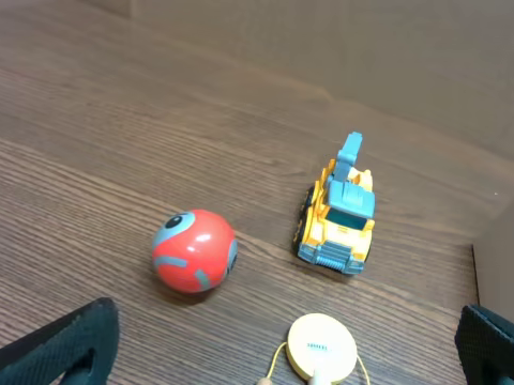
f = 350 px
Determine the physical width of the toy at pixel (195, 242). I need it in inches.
2.1
